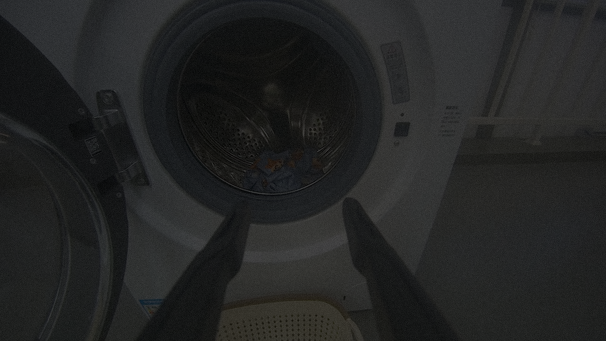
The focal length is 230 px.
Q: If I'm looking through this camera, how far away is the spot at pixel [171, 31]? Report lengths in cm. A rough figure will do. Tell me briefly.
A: About 24 centimeters from the camera.
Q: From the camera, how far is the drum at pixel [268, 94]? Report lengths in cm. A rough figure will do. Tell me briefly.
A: 58 centimeters or so.
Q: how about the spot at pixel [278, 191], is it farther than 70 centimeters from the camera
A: No.
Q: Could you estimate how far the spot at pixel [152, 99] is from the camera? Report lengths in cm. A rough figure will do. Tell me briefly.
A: Maybe 27 centimeters.
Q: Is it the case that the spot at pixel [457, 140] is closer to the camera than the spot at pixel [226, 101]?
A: Yes.
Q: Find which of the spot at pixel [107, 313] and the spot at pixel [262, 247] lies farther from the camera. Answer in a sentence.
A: The spot at pixel [262, 247] is deeper.
